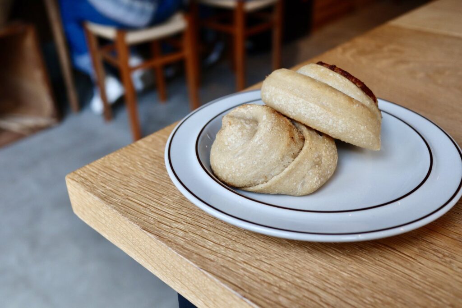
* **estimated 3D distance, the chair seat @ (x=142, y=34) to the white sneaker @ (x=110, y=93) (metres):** 0.62
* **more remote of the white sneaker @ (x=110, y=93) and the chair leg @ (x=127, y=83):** white sneaker
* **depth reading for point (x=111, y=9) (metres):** 2.38
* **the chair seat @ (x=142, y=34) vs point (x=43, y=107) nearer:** chair seat @ (x=142, y=34)
